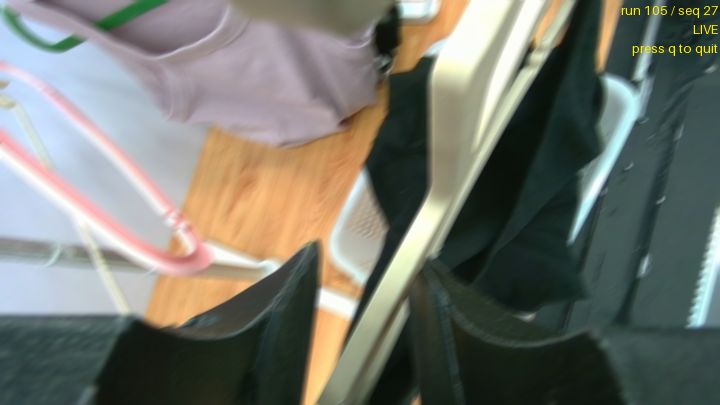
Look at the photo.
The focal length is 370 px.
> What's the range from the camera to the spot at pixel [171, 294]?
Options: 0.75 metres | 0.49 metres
0.75 metres
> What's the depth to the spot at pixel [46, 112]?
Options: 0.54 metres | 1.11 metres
0.54 metres
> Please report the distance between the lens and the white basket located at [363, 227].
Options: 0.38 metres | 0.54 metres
0.54 metres
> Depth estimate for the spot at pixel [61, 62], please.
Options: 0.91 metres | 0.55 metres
0.55 metres
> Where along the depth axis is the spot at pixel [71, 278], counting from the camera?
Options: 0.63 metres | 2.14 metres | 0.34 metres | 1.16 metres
0.63 metres
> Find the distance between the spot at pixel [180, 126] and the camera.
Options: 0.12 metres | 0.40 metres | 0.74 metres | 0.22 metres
0.74 metres
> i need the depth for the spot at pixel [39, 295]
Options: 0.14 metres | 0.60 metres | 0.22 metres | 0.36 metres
0.60 metres
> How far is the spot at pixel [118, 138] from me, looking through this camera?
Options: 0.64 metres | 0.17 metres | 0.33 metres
0.64 metres
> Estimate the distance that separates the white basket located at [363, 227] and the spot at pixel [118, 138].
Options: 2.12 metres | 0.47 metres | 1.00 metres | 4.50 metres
0.47 metres
